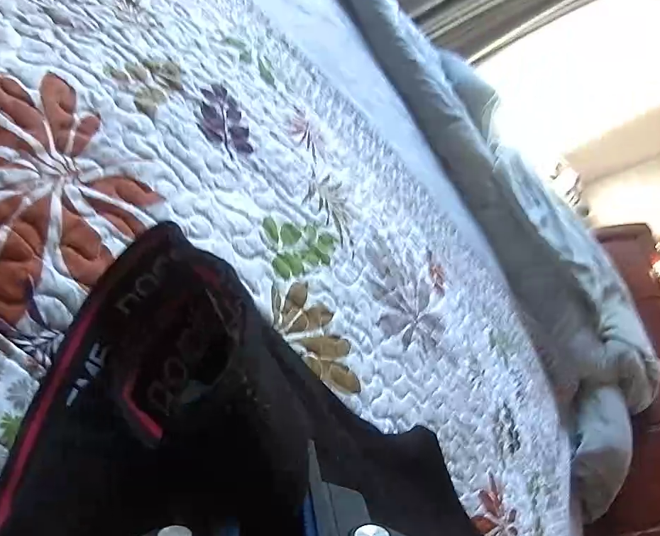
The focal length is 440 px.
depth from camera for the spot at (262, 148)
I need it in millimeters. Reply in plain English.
It's about 385 mm away.
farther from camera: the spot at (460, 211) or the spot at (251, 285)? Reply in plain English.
The spot at (460, 211), by depth.
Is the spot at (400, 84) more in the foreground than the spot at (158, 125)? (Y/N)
N
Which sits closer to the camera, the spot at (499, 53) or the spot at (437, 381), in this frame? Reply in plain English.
The spot at (437, 381) sits closer.
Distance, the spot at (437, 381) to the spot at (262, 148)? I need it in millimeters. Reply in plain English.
Around 306 mm.
